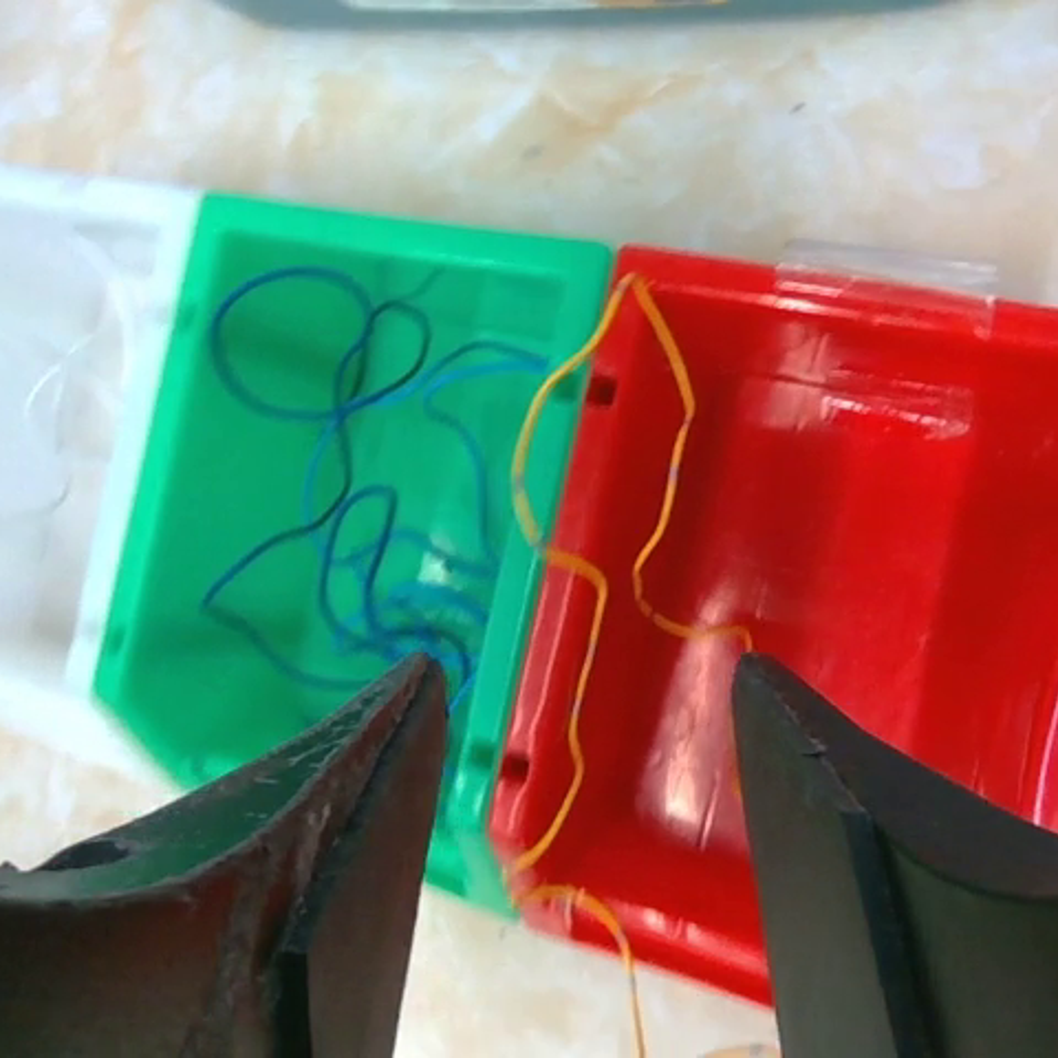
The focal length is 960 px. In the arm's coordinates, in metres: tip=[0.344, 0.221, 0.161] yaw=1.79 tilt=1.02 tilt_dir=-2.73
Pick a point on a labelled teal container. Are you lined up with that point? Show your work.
Labelled teal container: at (250, 605)
Spot straight below the gripper: (746, 660)
Offset right in the image ≈ -0.147 m
Offset up in the image ≈ 0.016 m
Image right, in the arm's axes = (cos(yaw), sin(yaw)) = (cos(1.79), sin(1.79)) = (-0.217, 0.976)
Image up, in the arm's axes = (-sin(yaw), cos(yaw)) = (-0.976, -0.217)
Move = offset right × image right + offset up × image up = -0.147 × (-0.217, 0.976) + 0.016 × (-0.976, -0.217) = (0.016, -0.147) m
Target = tip + move = (0.344, 0.221) + (0.016, -0.147) = (0.360, 0.074) m
Length of the move = √(0.016² + (-0.147)²) = 0.148 m
Lined up (within 0.02 m)? 0.148 ≥ 0.02, so no
